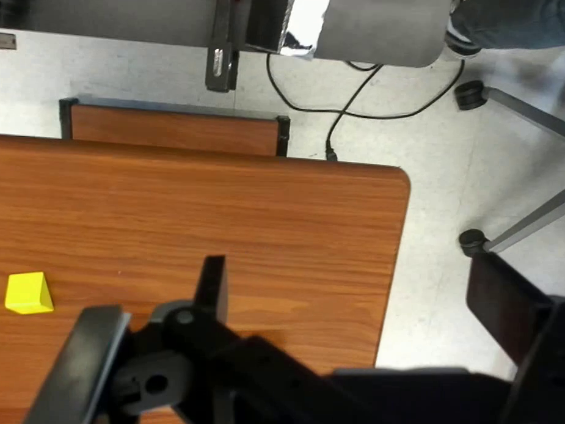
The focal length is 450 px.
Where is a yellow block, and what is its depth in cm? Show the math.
Location: (28, 300)
Endpoints: (26, 273), (29, 313)
Size in pixels = √((29 − 26)² + (313 − 273)²) = 40 px
Physical size ≈ 3.5 cm
Distance from the camera = focal length × physical size / size in pixels = 450 × 3.5 / 40 = 39.4 cm
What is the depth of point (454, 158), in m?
1.054
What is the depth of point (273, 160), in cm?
37.3
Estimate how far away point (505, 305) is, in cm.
13.7
